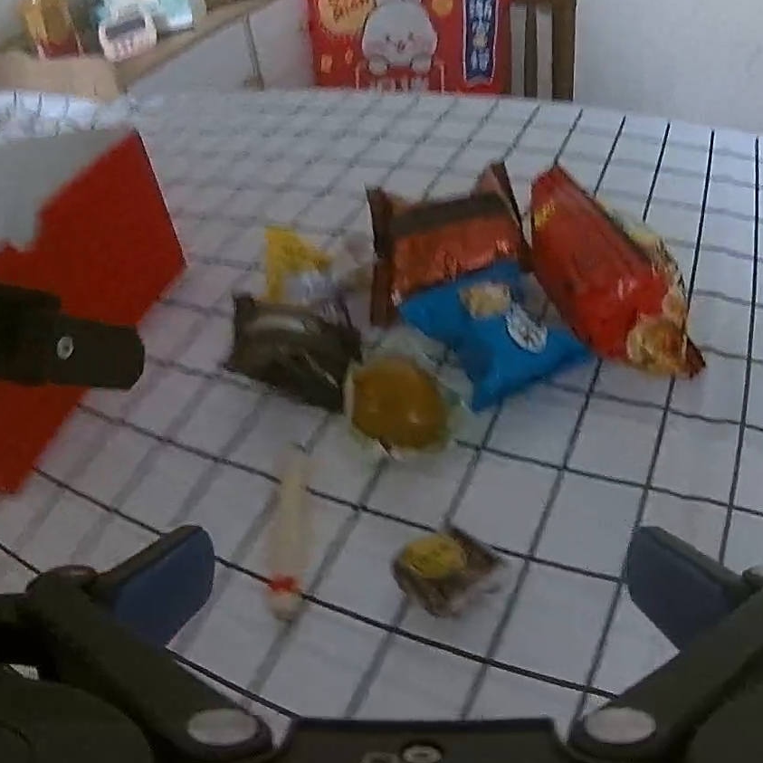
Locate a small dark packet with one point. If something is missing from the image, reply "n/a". (443, 565)
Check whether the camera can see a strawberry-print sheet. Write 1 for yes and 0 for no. 0
